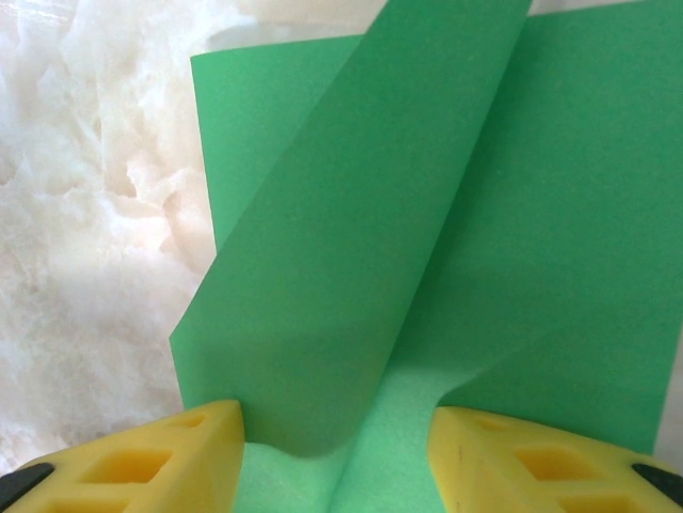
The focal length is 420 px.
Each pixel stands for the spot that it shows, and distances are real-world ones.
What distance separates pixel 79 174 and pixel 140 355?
62 millimetres

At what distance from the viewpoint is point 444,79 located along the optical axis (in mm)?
69

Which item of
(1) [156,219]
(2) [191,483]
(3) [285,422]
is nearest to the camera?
(2) [191,483]

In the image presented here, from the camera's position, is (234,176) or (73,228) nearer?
(234,176)

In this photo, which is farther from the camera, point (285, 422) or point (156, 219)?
point (156, 219)

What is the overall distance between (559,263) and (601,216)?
1.0 centimetres

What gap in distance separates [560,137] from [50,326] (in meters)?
0.192

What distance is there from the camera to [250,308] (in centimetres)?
9.1

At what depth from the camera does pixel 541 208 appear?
0.072 m

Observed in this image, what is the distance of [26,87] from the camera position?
13.3 cm

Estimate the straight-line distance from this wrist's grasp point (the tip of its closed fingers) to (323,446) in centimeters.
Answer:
1.2

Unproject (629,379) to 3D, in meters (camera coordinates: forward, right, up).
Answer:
(0.071, 0.049, -0.020)

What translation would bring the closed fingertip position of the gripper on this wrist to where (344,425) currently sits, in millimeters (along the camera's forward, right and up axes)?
(5, 0, -3)

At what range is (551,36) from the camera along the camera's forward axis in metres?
0.064

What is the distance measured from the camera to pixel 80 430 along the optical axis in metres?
0.182

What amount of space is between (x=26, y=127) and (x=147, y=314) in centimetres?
7.6

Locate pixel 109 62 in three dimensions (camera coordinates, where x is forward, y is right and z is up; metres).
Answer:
(0.111, -0.062, 0.053)

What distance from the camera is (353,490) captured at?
106mm

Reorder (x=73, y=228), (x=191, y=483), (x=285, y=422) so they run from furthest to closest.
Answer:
1. (x=73, y=228)
2. (x=285, y=422)
3. (x=191, y=483)

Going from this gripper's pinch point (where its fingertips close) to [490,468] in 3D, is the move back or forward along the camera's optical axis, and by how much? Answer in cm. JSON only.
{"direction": "back", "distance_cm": 2.8}

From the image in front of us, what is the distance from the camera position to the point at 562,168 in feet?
0.226

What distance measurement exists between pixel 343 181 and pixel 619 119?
4.6cm

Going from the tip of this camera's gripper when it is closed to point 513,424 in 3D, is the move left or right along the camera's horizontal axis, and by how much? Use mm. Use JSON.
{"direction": "right", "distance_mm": 31}

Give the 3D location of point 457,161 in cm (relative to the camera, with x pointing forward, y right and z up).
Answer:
(7.3, 2.0, 1.7)

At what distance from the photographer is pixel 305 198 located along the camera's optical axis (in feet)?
0.270

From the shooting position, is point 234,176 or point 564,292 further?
point 234,176
